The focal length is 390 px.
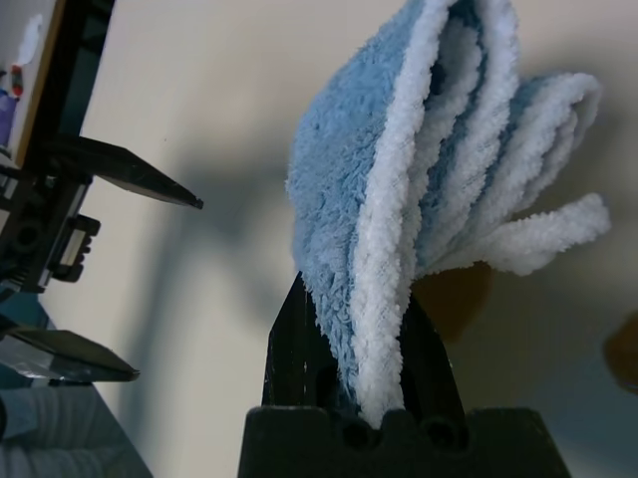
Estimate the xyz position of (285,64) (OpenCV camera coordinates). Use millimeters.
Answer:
(-18, -112, 250)

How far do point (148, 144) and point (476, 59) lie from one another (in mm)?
360

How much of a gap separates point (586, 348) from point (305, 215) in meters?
0.103

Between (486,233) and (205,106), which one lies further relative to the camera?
(205,106)

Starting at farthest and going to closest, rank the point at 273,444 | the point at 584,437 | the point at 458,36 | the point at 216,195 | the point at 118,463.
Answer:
the point at 118,463 > the point at 216,195 > the point at 584,437 > the point at 458,36 > the point at 273,444

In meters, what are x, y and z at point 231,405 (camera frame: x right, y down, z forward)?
(-0.051, 0.104, 0.242)

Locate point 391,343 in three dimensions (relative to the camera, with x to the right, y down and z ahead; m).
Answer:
(0.014, 0.019, 0.072)

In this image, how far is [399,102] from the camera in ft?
0.257

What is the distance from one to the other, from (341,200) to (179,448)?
0.865 ft

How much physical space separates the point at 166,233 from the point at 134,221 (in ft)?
0.240

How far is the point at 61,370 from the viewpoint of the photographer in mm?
147

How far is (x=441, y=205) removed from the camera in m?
0.093

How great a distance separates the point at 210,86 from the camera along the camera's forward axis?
31.3cm

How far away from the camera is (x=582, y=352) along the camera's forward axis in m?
0.125

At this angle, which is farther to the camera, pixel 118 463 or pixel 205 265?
pixel 118 463

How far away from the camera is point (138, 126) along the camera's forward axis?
409 millimetres

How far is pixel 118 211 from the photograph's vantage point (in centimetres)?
41.5

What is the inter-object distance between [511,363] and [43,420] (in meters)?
0.703

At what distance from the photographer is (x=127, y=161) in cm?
16.3

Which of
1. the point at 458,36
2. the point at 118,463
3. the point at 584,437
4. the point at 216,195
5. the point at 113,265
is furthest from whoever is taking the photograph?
the point at 118,463

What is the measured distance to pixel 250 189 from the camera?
0.258 m

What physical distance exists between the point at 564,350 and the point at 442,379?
0.078 metres

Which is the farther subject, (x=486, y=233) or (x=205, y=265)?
(x=205, y=265)
